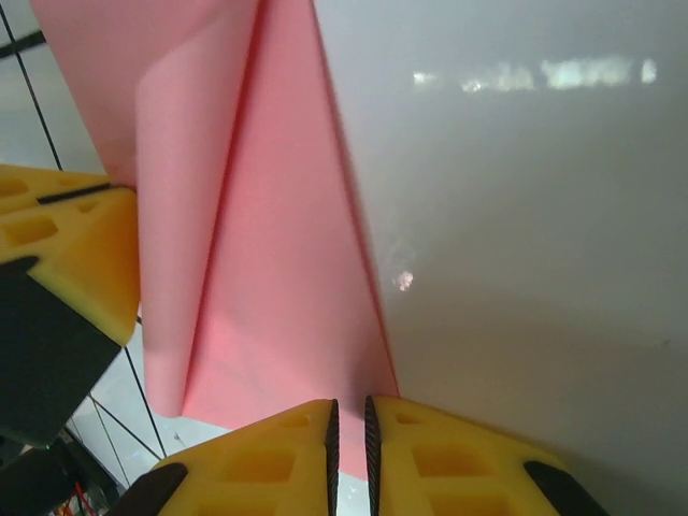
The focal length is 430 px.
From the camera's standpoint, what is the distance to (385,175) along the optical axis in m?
0.07

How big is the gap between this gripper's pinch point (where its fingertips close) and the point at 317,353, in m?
0.02

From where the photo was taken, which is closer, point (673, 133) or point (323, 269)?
point (673, 133)

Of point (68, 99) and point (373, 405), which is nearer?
point (373, 405)

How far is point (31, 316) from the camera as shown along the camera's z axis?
90mm

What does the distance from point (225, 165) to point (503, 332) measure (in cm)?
6.4

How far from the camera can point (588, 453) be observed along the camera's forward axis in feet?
0.21

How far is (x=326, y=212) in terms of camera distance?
7.9 centimetres

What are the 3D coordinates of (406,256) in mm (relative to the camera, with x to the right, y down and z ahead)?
(11, -1, 73)

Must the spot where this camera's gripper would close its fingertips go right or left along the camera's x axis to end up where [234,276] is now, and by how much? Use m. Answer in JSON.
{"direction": "left", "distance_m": 0.029}

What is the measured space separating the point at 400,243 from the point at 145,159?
0.180 ft

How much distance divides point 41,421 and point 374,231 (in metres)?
0.09

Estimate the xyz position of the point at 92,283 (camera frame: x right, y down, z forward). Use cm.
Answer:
(-6.0, 0.5, 10.0)

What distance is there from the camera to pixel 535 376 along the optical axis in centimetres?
6.6

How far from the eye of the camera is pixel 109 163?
0.13 m

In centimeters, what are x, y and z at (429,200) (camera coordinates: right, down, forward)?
(1.3, -1.0, 6.6)

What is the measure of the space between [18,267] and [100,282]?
0.02 m

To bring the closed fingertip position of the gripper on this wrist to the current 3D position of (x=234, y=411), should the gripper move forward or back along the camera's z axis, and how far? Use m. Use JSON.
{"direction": "forward", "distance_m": 0.045}

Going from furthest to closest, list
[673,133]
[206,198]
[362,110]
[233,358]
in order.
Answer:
[233,358] → [206,198] → [362,110] → [673,133]

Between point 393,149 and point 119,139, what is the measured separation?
8.9 centimetres

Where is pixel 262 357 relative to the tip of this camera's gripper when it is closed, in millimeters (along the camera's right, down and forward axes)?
(-24, -9, 21)

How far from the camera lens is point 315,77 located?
70 mm

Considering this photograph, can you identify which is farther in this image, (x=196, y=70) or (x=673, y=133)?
(x=196, y=70)

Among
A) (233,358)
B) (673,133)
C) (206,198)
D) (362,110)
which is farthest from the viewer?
(233,358)

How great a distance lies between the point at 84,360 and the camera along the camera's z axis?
10.5 centimetres

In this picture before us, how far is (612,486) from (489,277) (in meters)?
0.04

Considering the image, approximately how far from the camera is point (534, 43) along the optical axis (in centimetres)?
4.9
